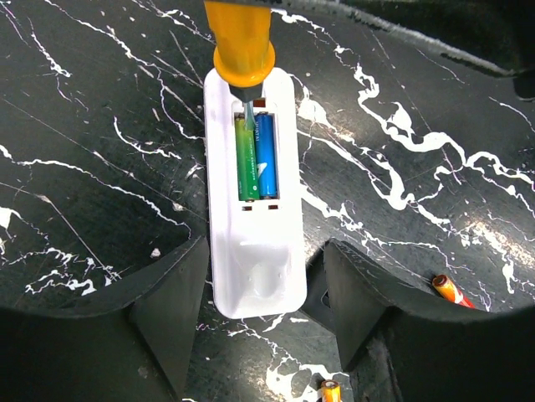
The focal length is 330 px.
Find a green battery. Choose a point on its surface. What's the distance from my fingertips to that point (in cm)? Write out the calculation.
Where the fingertips would meet: at (264, 246), depth ≈ 14.9 cm
Green battery: at (246, 159), depth ≈ 16.7 cm
Ahead = object depth − fingertip depth = 16.7 − 14.9 = 1.8 cm
Right of the fingertips ≈ -1.0 cm
Down from the fingertips ≈ -4.2 cm
Distance = √(ahead² + right² + down²) = √(1.8² + (-1.0)² + (-4.2)²) = 4.7 cm
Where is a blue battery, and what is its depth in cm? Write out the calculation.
Pixel: (266, 155)
Edge pixels: (263, 113), (268, 197)
Apparent span = √((268 − 263)² + (197 − 113)²) = 84 px
Actual span ≈ 4.5 cm
Distance from the camera = focal length × actual span ÷ apparent span = 330 × 4.5 ÷ 84 = 17.7 cm
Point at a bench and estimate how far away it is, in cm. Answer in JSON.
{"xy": [100, 126], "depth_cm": 17.1}
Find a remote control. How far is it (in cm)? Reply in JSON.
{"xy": [251, 218], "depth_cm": 16.6}
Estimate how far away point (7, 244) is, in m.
0.16
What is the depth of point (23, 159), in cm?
16.1
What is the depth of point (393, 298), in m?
0.08
